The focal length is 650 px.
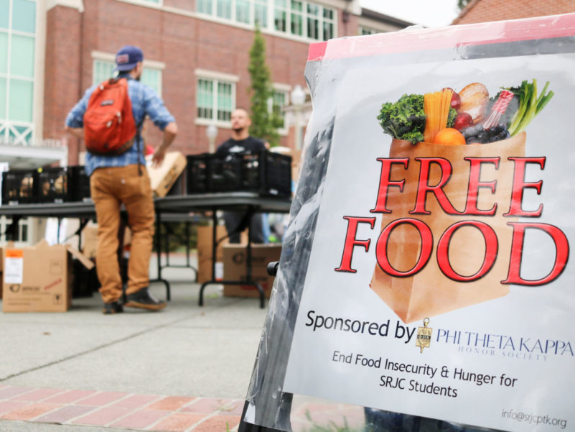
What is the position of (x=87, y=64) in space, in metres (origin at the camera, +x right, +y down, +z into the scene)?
(-6.95, -5.26, 22.58)

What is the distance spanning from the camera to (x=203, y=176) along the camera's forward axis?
6260 mm

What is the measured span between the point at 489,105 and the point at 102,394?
217 cm

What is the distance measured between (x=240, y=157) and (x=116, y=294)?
1.67 meters

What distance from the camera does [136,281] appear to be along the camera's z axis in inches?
214

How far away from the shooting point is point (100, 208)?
527cm

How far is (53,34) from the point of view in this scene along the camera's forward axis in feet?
71.7

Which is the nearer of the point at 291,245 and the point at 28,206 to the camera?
the point at 291,245

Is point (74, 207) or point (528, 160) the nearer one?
point (528, 160)

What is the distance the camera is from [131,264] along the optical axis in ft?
17.6

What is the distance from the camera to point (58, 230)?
8159 mm

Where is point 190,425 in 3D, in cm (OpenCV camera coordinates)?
(-37, 79, 246)

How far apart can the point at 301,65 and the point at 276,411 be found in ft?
92.0

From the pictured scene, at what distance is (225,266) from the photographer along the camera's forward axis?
7.05m

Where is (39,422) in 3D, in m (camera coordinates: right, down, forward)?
(-0.96, 0.80, 2.53)

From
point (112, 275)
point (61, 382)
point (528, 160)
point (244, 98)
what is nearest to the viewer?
point (528, 160)

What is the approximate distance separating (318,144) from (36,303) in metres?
4.64

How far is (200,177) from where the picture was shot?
247 inches

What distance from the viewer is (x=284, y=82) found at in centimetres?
2800

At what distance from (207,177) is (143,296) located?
4.37ft

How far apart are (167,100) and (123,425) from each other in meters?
23.1

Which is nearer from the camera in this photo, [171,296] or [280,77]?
[171,296]

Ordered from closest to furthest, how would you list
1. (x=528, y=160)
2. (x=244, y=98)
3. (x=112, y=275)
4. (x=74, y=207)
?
(x=528, y=160)
(x=112, y=275)
(x=74, y=207)
(x=244, y=98)
